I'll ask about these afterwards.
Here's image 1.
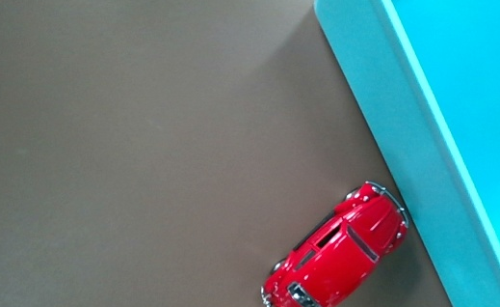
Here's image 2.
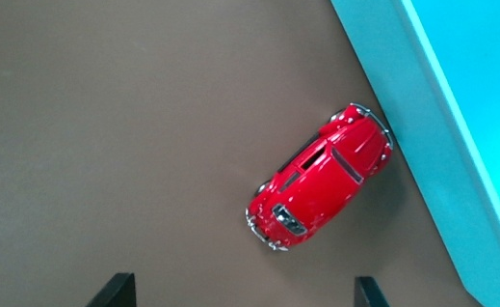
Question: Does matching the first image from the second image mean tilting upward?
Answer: yes

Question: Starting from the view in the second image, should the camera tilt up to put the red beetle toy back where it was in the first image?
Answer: yes

